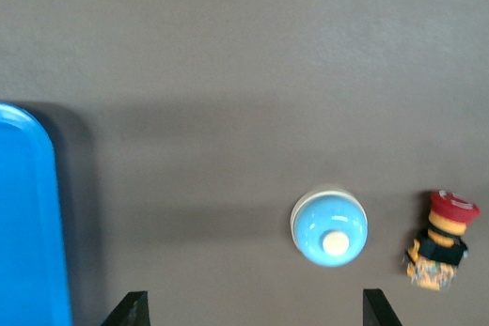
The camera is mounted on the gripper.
So how far is the small figurine at pixel (439, 242) from the blue bell at pixel (329, 226)? (in cm)
Answer:
10 centimetres.
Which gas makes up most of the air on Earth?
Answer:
Nitrogen makes up most of the air on Earth.
The blue bell at pixel (329, 226) less wide than 4.4 centimetres? Write 1 for yes and 0 for no.
Answer:
0
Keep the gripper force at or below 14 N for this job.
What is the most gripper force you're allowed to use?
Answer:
The most I'm allowed to use is 14 N.
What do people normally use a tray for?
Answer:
A tray is normally used for holding or carrying things.
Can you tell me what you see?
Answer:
I see a grey surface with a blue tray at the left edge, a round blue bell with a white button, and a small figurine in red, yellow and black, with my dark gripper fingers at the bottom.
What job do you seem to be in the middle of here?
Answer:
I seem to be getting ready to pick up one of the small objects on the table, as my gripper is open and empty.
